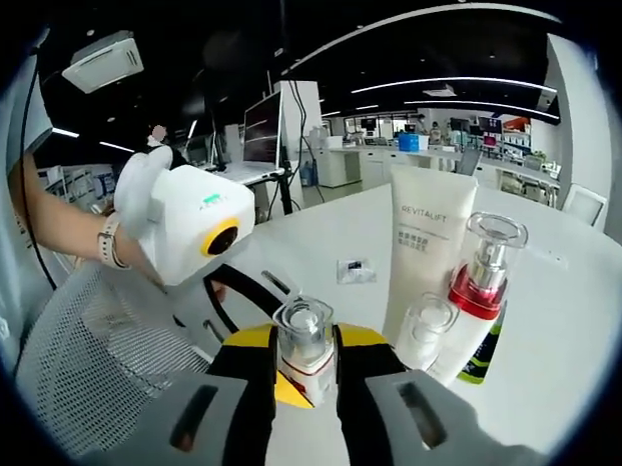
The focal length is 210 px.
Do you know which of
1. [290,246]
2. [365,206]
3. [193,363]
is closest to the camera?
[193,363]

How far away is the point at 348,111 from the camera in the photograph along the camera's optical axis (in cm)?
494.9

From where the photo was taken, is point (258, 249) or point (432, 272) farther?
point (258, 249)

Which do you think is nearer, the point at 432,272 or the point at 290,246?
the point at 432,272

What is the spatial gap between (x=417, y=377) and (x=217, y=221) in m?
0.109

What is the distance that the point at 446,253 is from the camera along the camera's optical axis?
0.109 meters

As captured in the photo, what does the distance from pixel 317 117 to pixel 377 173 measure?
2147 mm

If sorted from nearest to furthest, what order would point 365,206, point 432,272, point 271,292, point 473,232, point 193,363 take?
point 473,232 < point 432,272 < point 271,292 < point 193,363 < point 365,206

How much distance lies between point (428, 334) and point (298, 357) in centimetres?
7.0

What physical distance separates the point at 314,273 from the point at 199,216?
273 millimetres

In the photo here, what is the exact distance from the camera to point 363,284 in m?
0.304

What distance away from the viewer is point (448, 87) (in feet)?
10.904

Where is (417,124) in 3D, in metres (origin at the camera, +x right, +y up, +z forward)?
(2.783, 2.827, 4.484)

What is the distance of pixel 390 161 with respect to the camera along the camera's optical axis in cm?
257.5

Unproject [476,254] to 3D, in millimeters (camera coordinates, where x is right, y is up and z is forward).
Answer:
(91, -12, 89)

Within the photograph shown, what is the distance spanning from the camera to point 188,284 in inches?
4.85

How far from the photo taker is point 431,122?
14.010ft

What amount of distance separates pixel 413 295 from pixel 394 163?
2784mm

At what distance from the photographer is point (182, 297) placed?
0.119 metres

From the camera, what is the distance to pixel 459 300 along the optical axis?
0.311 feet

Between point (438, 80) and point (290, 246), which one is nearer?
point (290, 246)

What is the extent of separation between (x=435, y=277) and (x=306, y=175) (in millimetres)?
3990

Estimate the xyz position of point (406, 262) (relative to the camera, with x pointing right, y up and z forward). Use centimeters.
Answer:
(6.5, -2.0, 13.4)
